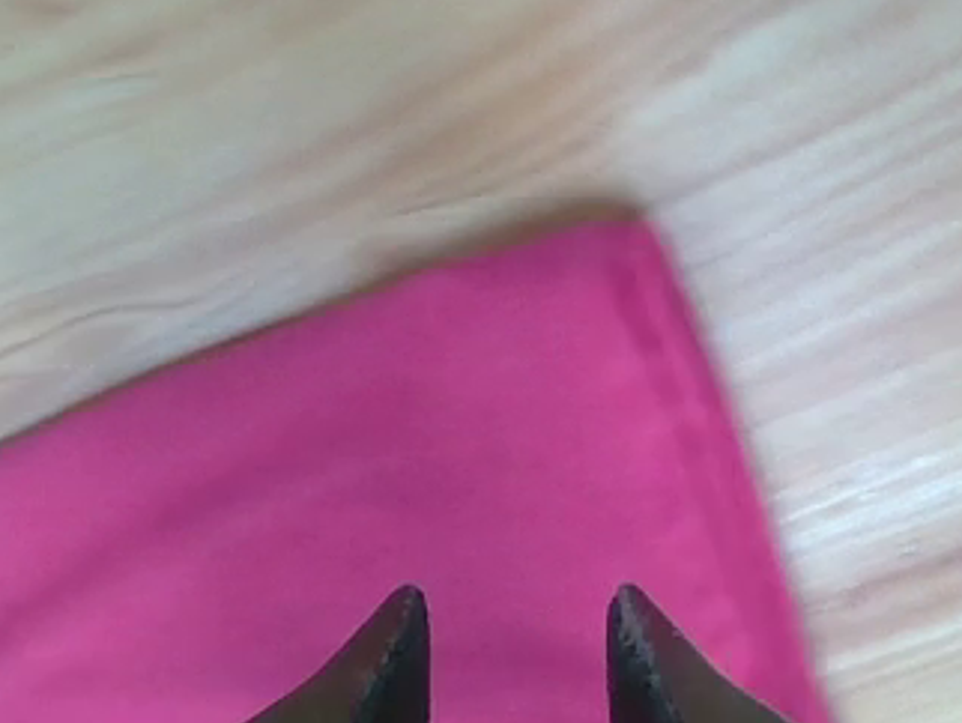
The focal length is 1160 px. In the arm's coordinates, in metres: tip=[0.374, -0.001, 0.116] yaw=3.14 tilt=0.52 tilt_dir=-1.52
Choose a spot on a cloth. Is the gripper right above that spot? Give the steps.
Cloth: at (13, 637)
Going straight down, the gripper lands at: (538, 386)
Gap right in the picture ≈ -0.124 m
Gap up in the picture ≈ -0.062 m
Picture right, in the arm's axes = (cos(yaw), sin(yaw)) = (cos(3.14), sin(3.14)) = (-1.000, 0.002)
Picture up, in the arm's axes = (-sin(yaw), cos(yaw)) = (-0.002, -1.000)
Move = gap right * picture right + gap up * picture up = -0.124 * (-1.000, 0.002) + (-0.062) * (-0.002, -1.000) = (0.124, 0.062) m
New position = tip + move = (0.374, -0.001) + (0.124, 0.062) = (0.498, 0.061) m
Distance to move = sqrt(0.124^2 + 0.062^2) = 0.139 m
Lined up (within 0.02 m)? 0.139 >= 0.02, so no
